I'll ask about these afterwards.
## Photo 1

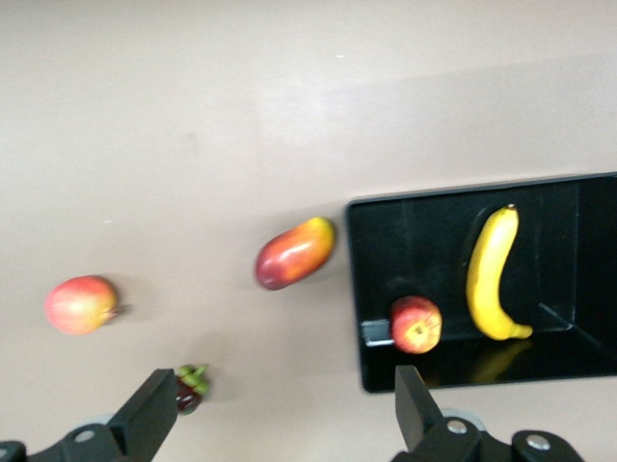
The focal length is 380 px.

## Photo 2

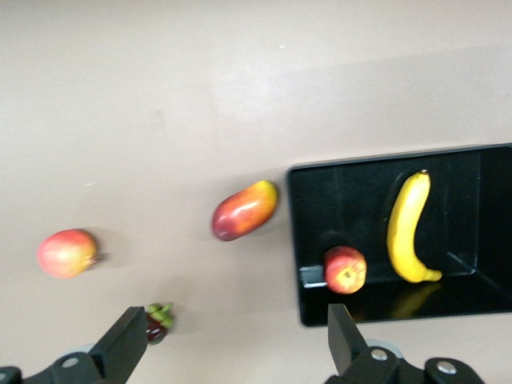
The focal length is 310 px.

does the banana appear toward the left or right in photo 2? right
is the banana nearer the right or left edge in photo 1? right
